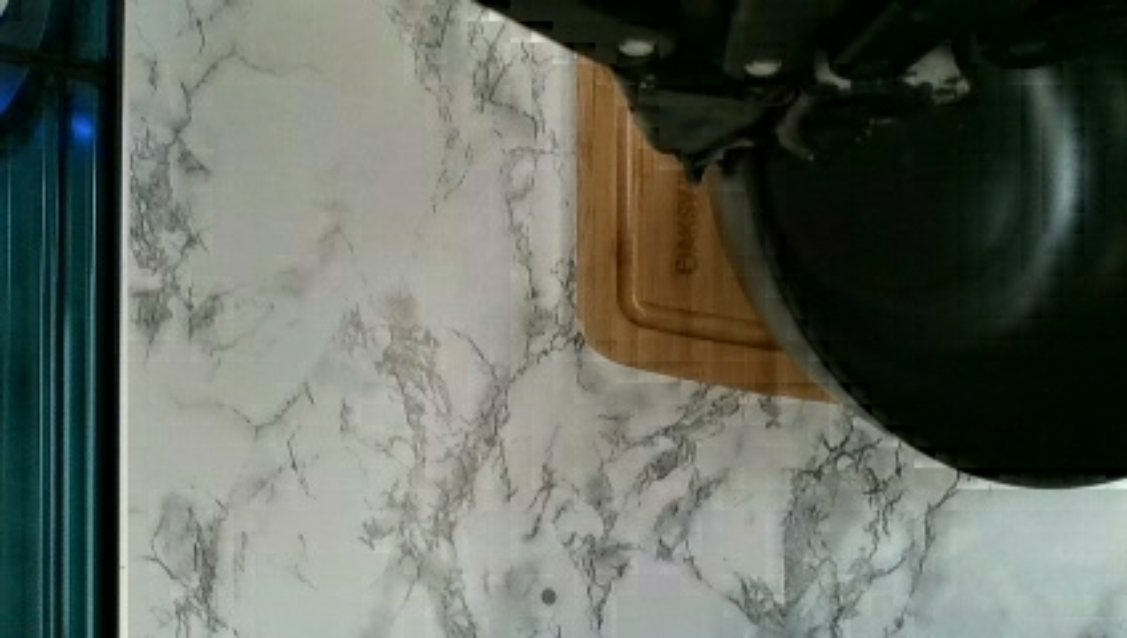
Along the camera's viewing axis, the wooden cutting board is 12in out.
